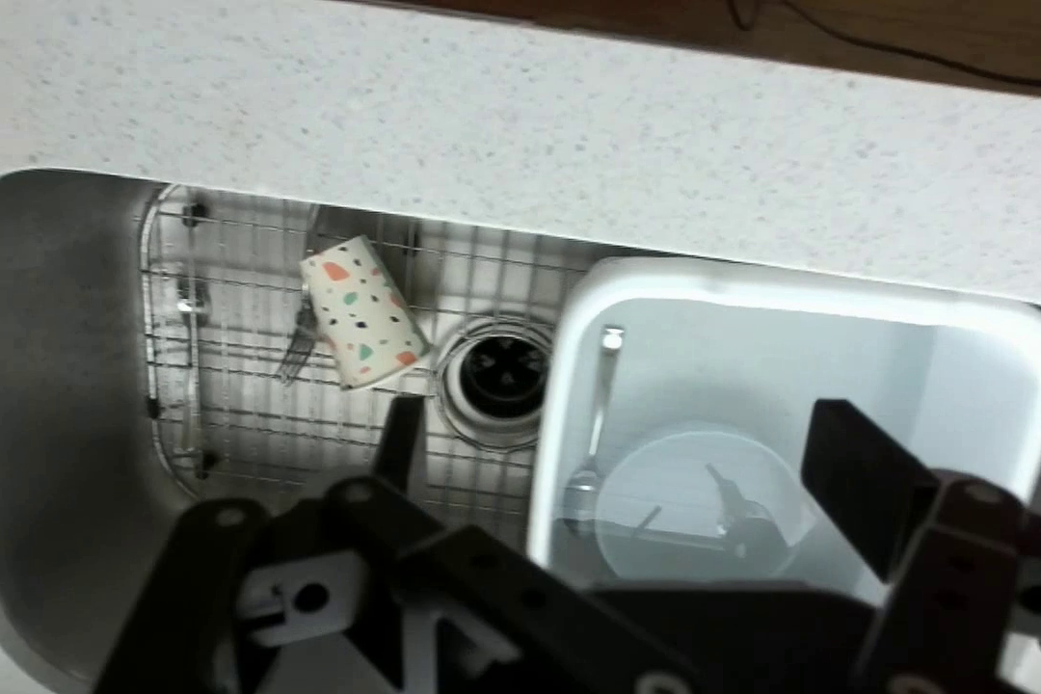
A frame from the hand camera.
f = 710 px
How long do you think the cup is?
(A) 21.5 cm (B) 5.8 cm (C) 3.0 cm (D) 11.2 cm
(D)
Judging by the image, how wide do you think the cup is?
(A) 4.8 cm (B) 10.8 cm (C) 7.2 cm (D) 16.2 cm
(C)
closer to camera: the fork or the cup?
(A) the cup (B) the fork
(A)
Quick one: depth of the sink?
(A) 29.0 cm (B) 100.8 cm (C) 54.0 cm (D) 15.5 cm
(C)
